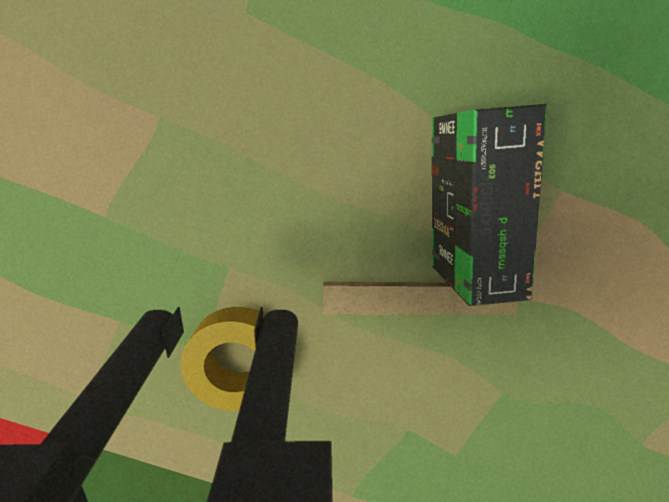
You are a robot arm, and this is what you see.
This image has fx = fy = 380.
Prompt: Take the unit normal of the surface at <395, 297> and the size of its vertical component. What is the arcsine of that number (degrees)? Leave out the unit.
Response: 90

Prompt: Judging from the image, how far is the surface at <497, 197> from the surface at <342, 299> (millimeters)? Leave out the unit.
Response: 100

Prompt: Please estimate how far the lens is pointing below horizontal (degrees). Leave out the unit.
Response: 73

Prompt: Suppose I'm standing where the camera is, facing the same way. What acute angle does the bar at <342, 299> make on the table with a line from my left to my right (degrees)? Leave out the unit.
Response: 2

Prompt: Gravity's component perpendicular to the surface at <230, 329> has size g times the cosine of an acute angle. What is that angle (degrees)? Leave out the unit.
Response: 0

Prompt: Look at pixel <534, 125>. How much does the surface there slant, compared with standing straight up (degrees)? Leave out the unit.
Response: 90

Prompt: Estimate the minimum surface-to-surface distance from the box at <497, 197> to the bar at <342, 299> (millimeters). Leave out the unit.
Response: 10

